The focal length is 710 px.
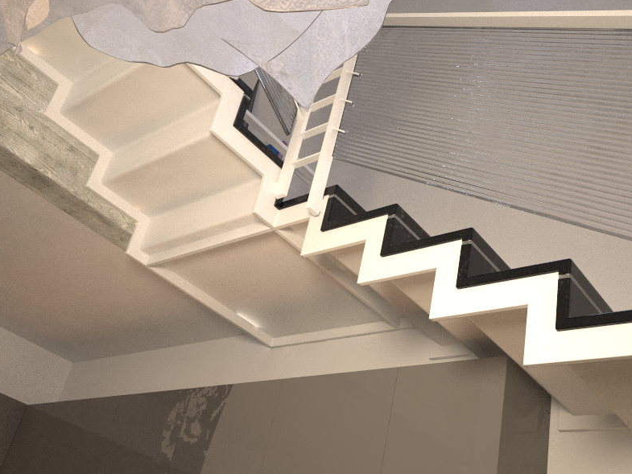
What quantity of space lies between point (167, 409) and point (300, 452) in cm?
99

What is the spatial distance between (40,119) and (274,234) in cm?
111

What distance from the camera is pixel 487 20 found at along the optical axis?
8.17 ft

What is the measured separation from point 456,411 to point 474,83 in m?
1.09

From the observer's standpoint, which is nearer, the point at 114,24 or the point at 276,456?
the point at 114,24

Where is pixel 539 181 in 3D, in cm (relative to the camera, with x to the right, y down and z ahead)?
(60, -15, 194)

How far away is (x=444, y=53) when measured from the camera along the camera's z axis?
8.34 ft

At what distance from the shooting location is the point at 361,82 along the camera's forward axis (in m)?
2.79

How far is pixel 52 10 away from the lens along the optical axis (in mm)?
758

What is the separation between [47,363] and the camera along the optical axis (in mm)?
4989

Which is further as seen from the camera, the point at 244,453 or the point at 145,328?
the point at 145,328

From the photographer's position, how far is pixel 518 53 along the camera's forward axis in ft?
7.49

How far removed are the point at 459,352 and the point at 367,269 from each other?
35.5 inches

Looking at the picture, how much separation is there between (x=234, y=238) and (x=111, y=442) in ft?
4.90

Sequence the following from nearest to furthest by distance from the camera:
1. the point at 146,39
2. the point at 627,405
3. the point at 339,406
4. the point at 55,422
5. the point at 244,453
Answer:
the point at 146,39, the point at 627,405, the point at 339,406, the point at 244,453, the point at 55,422

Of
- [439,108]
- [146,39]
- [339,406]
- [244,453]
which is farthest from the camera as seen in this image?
[244,453]

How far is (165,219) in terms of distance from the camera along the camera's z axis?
3233mm

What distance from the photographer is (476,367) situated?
8.07ft

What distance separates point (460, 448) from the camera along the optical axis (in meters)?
2.32

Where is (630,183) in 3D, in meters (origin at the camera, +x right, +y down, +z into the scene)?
(0.76, -0.13, 1.75)

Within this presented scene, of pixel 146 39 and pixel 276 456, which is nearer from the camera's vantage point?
pixel 146 39

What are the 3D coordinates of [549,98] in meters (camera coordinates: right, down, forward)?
(0.67, -0.40, 2.09)

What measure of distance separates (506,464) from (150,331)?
2578 millimetres
